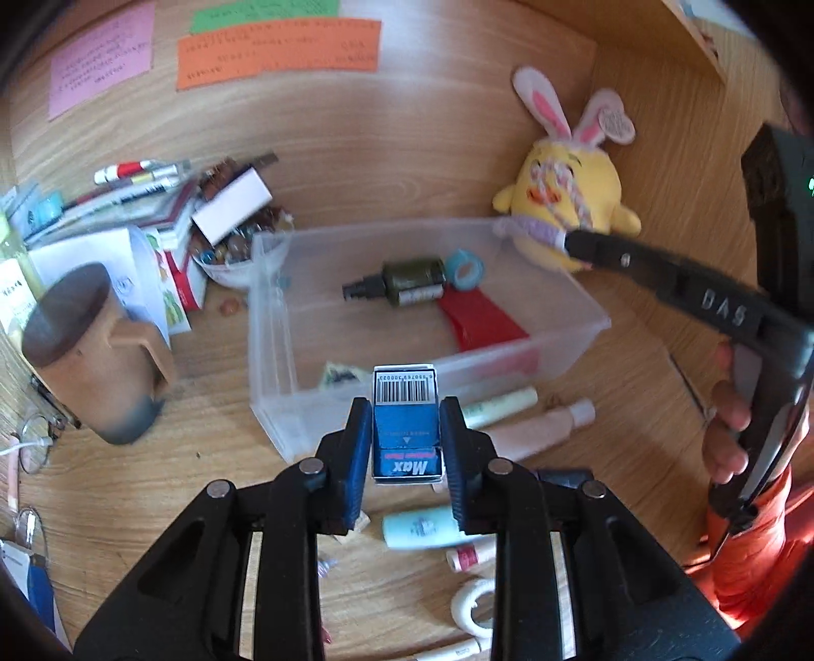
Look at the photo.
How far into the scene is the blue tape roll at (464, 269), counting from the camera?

~0.316 meters

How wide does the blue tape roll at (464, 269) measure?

~0.044 meters

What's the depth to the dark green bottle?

~0.277 meters

